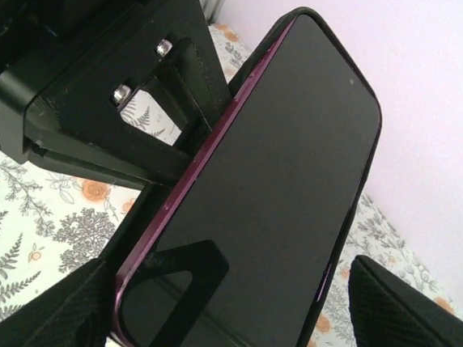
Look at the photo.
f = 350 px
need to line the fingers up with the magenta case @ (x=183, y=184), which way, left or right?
left

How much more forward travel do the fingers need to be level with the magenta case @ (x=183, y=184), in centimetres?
1.4 centimetres

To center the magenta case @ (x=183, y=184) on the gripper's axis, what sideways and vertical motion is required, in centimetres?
left 1.4 centimetres / up 2.2 centimetres

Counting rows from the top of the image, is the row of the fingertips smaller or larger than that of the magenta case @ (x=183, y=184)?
larger

